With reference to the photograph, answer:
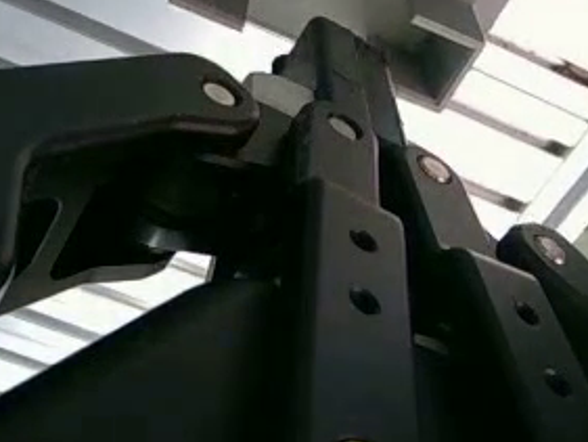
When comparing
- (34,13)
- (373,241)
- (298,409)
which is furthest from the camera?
(34,13)

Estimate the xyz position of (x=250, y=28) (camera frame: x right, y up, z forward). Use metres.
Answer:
(-0.021, 0.090, 0.381)

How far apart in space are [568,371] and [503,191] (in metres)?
0.357

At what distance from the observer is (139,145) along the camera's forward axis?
0.100 meters

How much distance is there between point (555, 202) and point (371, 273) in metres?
0.373

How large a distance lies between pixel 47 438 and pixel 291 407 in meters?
0.019

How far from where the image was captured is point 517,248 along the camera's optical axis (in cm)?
12.0

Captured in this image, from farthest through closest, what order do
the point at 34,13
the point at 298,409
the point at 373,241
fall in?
the point at 34,13, the point at 373,241, the point at 298,409

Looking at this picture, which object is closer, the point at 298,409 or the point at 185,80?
the point at 298,409

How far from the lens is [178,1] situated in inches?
12.69

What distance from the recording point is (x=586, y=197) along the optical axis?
1.433 feet

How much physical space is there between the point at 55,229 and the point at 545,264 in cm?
6.5

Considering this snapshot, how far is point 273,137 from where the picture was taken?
12.0cm

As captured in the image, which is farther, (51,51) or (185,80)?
(51,51)

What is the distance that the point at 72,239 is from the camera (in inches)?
4.20

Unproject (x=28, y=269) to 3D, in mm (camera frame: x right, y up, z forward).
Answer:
(-31, -5, 97)

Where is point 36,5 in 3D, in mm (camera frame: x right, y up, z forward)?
(-120, 100, 375)

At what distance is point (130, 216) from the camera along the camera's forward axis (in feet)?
0.358

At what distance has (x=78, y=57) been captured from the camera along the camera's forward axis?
1.286 ft

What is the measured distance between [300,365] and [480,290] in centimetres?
3.2

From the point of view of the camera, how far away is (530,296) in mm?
101

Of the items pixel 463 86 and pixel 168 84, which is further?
pixel 463 86
